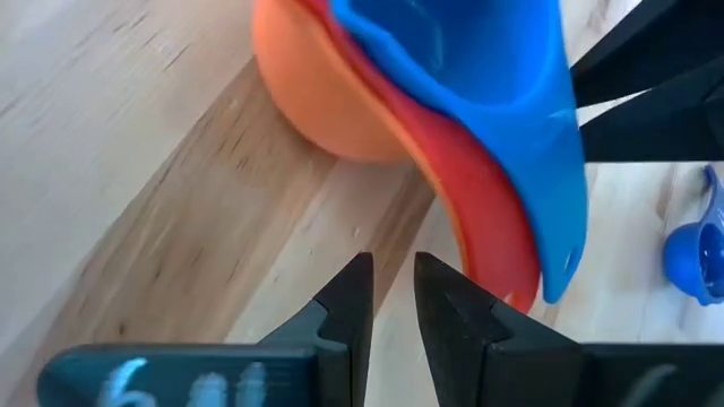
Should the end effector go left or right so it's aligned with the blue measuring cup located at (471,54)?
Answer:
Right!
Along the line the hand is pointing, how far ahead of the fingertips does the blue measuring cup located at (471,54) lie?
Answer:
Roughly 2.8 cm ahead of the tips.
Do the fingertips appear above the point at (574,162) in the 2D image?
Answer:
No.
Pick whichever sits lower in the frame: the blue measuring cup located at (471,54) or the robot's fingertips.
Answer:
In the frame, the robot's fingertips appear lower than the blue measuring cup located at (471,54).
